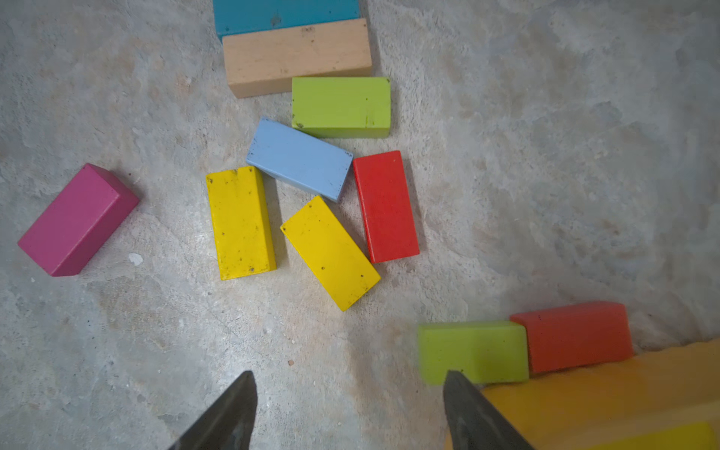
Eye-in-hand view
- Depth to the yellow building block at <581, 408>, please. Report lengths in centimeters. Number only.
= 11.2
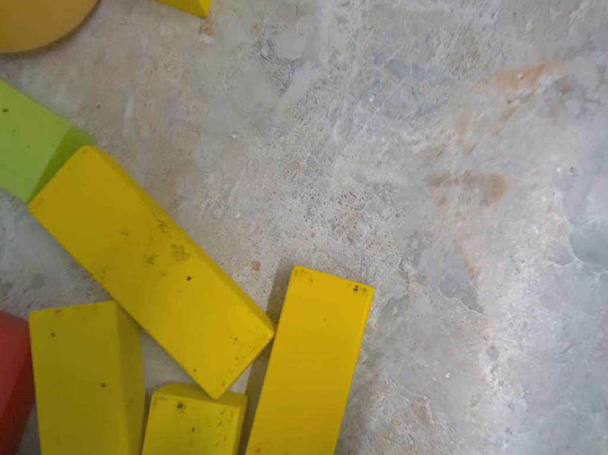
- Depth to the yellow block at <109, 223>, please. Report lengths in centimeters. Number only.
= 12.7
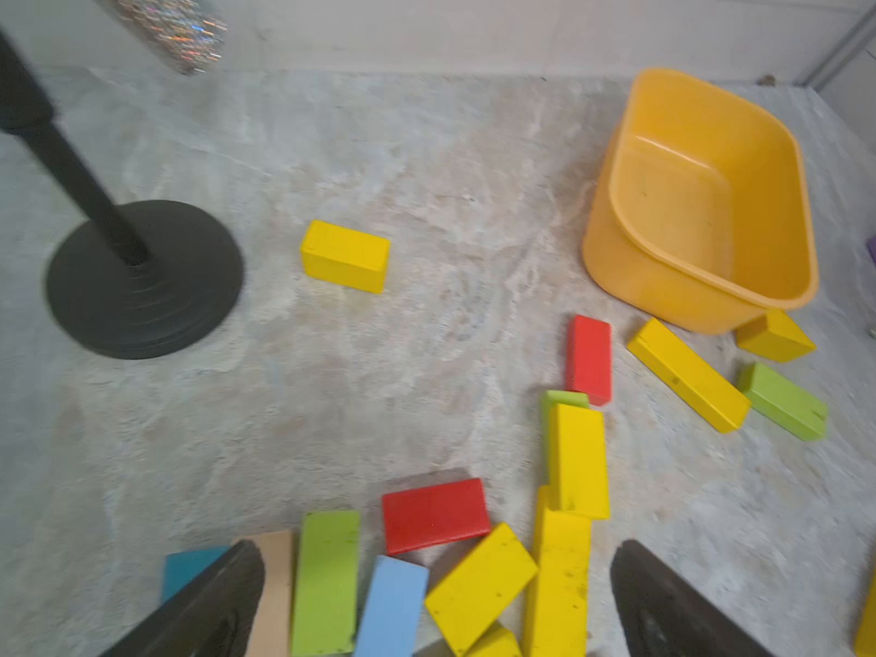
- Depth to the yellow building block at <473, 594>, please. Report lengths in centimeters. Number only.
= 18.6
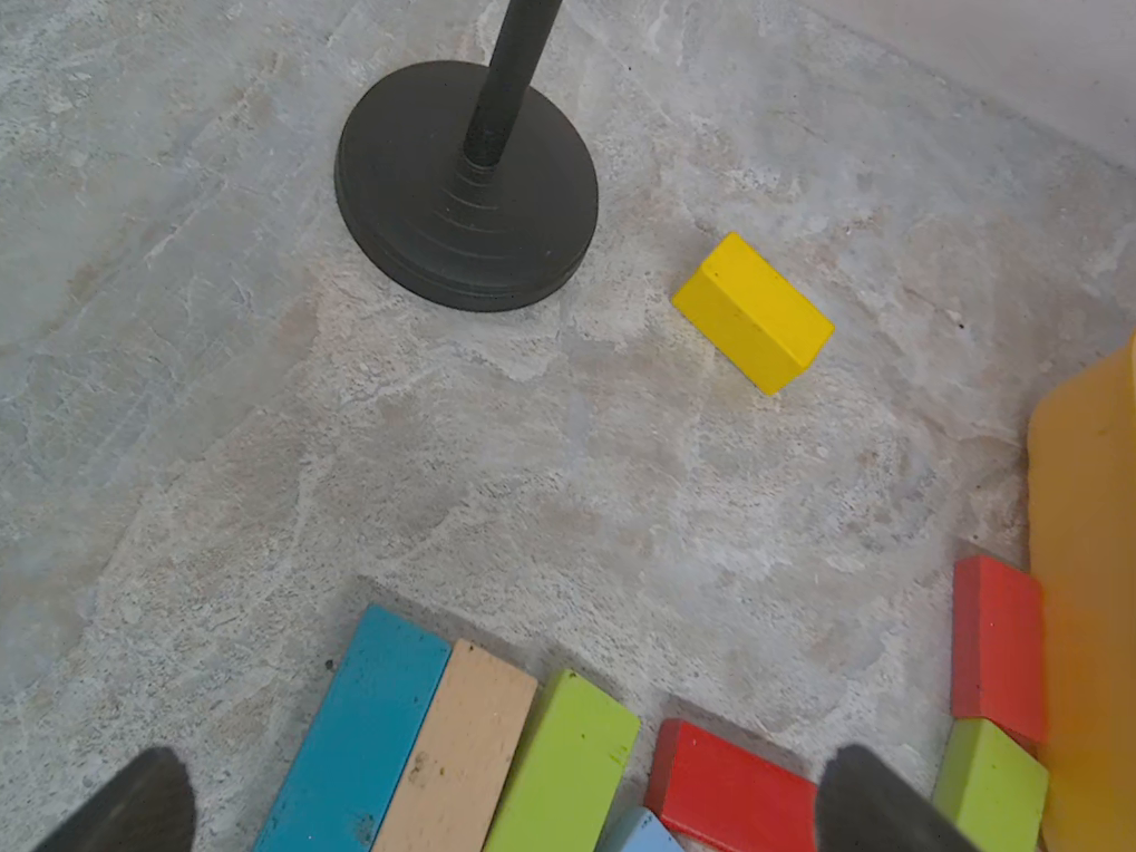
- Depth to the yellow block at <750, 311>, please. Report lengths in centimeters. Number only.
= 29.6
